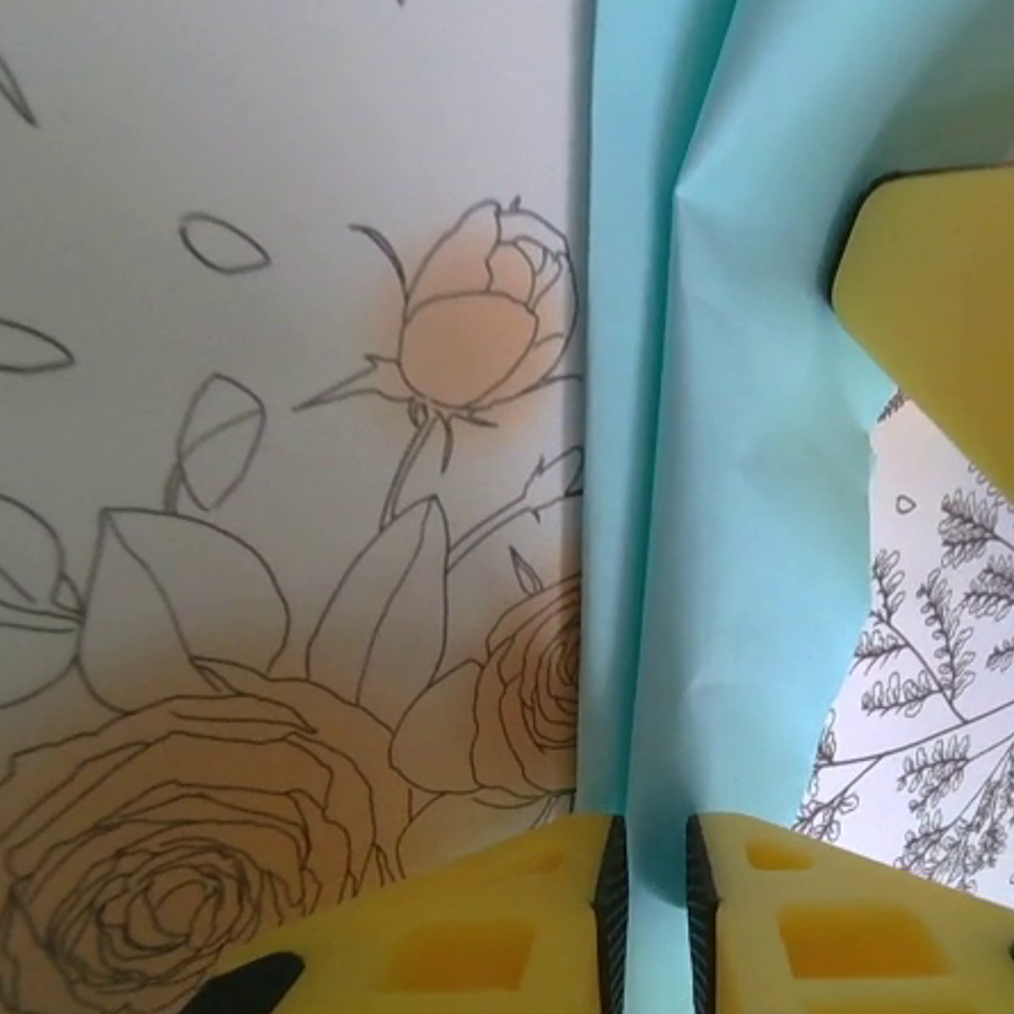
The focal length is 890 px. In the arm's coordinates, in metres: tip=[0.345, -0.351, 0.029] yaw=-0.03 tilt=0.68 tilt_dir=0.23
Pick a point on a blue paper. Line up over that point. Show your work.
Blue paper: pixel (757, 96)
Going straight down, the gripper lands at: (626, 824)
Gap right in the picture ~ 0.016 m
Gap up in the picture ~ 0.075 m
Picture right, in the arm's axes = (cos(yaw), sin(yaw)) = (cos(-0.03), sin(-0.03)) = (1.000, -0.030)
Picture up, in the arm's axes = (-sin(yaw), cos(yaw)) = (0.030, 1.000)
Move = gap right * picture right + gap up * picture up = 0.016 * (1.000, -0.030) + 0.075 * (0.030, 1.000) = (0.018, 0.075) m
Target = tip + move = (0.345, -0.351) + (0.018, 0.075) = (0.363, -0.276) m
Distance to move = sqrt(0.018**2 + 0.075**2) = 0.077 m
Lined up before the move (within 0.02 m)? 0.077 >= 0.02, so no
